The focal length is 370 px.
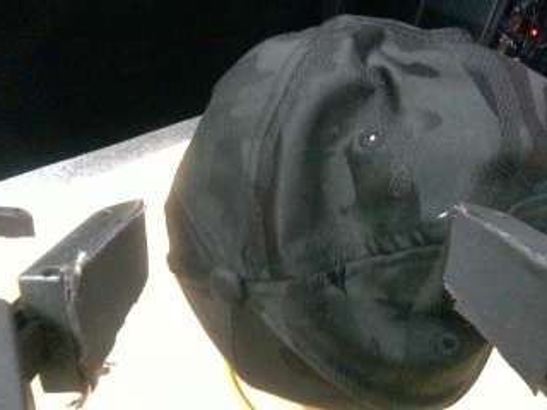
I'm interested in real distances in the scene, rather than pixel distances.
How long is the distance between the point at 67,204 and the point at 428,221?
43.8 centimetres

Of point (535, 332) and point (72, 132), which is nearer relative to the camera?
point (535, 332)

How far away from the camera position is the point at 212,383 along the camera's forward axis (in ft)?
0.968

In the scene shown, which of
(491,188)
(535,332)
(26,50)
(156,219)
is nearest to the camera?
(535,332)

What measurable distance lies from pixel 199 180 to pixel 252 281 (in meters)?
0.047

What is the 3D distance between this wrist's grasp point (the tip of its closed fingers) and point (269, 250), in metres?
0.023

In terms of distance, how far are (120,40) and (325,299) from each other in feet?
3.528

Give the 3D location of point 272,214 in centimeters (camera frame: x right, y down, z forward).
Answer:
(0.0, 0.3, 13.2)

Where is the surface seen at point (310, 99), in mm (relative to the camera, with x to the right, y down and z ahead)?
(13, -36, 129)

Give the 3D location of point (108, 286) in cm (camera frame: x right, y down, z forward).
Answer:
(-3.4, 1.7, 7.6)

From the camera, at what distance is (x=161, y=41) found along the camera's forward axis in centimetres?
105.6

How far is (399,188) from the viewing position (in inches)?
4.92

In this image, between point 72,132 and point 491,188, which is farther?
point 72,132

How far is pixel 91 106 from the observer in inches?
40.94

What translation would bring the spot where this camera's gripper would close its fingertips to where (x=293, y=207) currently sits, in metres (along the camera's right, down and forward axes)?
(0.003, -0.008, 0.017)

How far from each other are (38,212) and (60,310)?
1.440ft

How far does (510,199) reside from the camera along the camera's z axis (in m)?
0.124

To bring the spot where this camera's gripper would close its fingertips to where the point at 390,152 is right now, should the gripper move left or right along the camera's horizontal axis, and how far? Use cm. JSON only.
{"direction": "right", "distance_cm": 3.5}

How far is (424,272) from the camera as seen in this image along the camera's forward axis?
0.405 ft

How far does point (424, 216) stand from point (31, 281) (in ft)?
0.362

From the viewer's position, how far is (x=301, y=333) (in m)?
0.129

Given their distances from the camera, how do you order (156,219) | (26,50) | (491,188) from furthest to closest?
(26,50) → (156,219) → (491,188)

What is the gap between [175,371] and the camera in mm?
301

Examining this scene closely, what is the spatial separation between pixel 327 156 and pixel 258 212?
0.032 meters

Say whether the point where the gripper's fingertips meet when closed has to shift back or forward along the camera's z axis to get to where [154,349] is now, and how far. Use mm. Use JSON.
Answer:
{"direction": "forward", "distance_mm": 201}

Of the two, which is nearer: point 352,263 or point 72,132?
point 352,263

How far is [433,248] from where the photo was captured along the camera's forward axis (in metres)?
0.123
